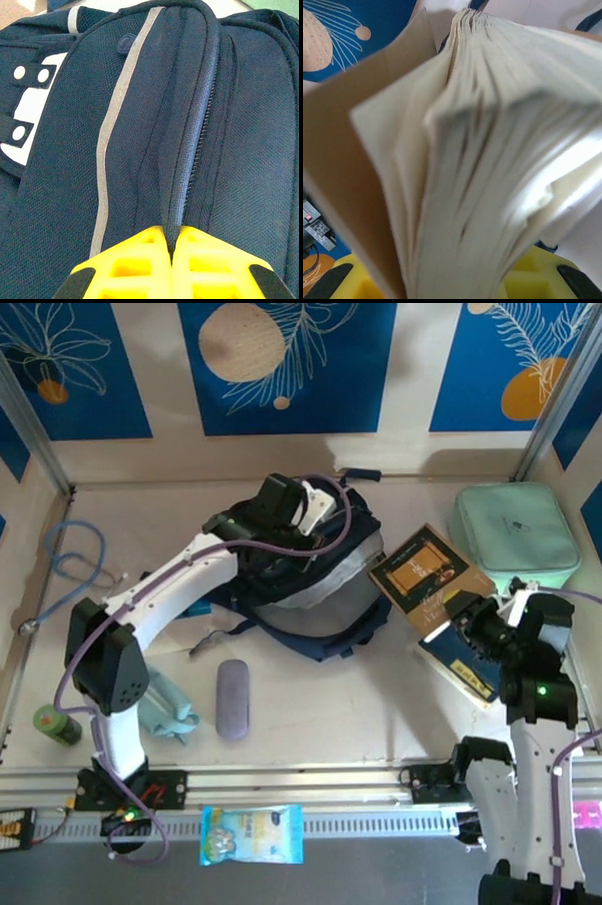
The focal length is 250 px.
1. Depth reading at the point at (221, 261)? Give it in centimeters. Round it.
7 cm.
2. ok so the point at (281, 247) and the point at (164, 73), which one is further away from the camera in this shot
The point at (164, 73).
3. How far from the camera would you say the point at (135, 188) is? Give it in centimeters. Round it.
12 cm.
4. Estimate the real-world distance between the point at (281, 247) and the point at (221, 261). Give it in centimeters. Round it.
4 cm.
5. What's the distance from my viewpoint to the point at (281, 56)? Give it in centimeters. Round it.
11 cm.
